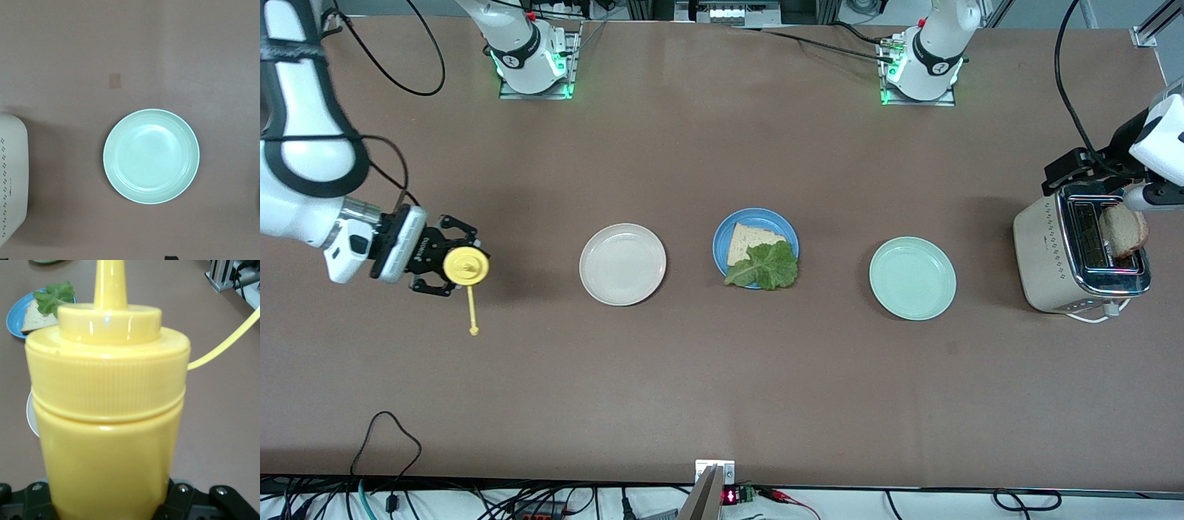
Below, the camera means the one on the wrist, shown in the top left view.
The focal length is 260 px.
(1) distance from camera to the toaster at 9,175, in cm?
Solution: 43.8 cm.
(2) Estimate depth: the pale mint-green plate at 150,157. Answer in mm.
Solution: 554 mm.
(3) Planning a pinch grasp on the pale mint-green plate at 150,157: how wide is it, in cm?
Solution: 19.9 cm.
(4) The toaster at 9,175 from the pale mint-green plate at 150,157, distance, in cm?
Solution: 28.3 cm.
